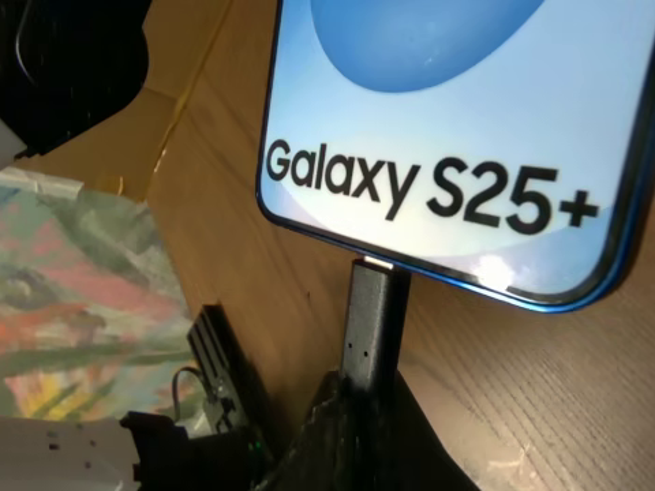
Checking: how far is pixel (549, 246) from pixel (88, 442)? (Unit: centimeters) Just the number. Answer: 37.8
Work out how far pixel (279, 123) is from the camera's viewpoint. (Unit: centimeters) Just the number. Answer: 9.2
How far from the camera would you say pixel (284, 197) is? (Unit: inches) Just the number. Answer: 3.6
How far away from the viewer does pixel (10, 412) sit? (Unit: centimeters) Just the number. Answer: 107.4
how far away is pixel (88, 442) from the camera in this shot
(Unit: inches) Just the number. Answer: 13.3
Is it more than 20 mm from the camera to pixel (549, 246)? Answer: Yes.
